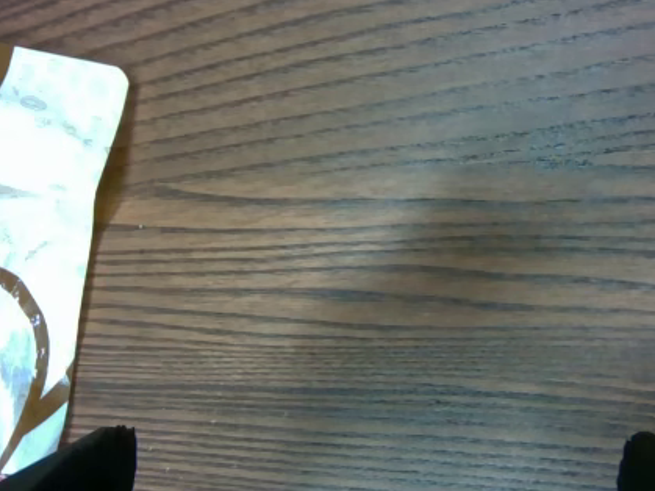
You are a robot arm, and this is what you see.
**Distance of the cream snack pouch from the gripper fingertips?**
Approx. 17.2 cm.

